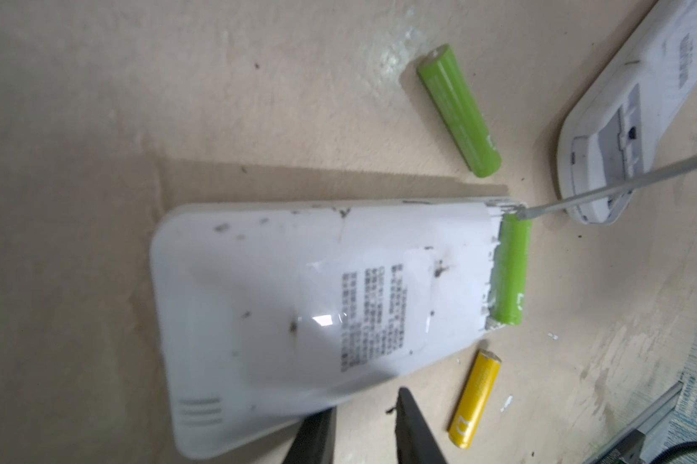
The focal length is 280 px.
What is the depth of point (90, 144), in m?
0.055
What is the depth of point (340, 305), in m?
0.068
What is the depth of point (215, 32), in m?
0.061
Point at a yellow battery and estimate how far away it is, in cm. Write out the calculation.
Location: (487, 362)
Endpoints: (456, 445), (492, 352)
Size in the image = √((492 - 456)² + (445 - 352)²) = 100 px
True size ≈ 4.4 cm
Depth = focal length · true size / size in the image = 280 · 4.4 / 100 = 12.3 cm
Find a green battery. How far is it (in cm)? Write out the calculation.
Location: (439, 74)
Endpoints: (431, 52), (487, 176)
Size in the image = √((487 - 431)² + (176 - 52)²) = 136 px
True size ≈ 4.3 cm
Depth = focal length · true size / size in the image = 280 · 4.3 / 136 = 8.9 cm
